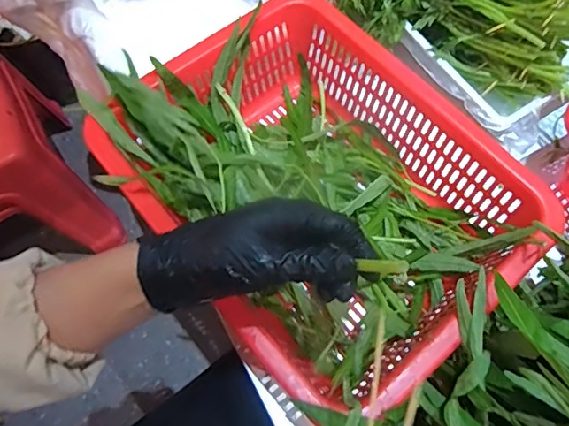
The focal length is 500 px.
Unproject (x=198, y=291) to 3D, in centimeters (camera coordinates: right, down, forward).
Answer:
(-5.2, 4.8, 31.3)

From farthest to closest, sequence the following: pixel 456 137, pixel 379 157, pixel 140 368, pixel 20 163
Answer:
pixel 140 368 > pixel 20 163 > pixel 379 157 > pixel 456 137

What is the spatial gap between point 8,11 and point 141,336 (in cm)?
65.4

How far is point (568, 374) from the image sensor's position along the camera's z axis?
0.303 meters

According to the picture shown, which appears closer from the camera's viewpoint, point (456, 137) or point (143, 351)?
point (456, 137)

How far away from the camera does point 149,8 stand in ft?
2.022

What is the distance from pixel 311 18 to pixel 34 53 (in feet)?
2.757

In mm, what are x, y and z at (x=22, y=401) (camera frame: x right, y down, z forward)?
(-156, 113, 314)

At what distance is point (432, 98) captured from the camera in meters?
0.464

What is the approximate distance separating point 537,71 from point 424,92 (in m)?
0.145

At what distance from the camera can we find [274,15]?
0.512 meters

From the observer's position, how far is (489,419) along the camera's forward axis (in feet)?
1.162

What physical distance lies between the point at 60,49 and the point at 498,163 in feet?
1.814

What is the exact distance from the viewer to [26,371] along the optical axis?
0.300 metres

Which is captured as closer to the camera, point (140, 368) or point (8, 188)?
point (8, 188)

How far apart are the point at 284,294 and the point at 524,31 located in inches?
13.72

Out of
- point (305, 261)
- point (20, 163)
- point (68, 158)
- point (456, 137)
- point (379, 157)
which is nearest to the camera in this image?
point (305, 261)

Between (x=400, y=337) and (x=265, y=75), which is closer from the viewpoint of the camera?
(x=400, y=337)

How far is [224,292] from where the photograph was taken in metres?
0.314

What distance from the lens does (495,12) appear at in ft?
1.634

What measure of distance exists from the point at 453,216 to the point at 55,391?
376 mm

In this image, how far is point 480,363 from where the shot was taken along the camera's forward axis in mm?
359

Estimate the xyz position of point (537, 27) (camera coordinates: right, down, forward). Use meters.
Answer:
(0.248, -0.182, 0.475)
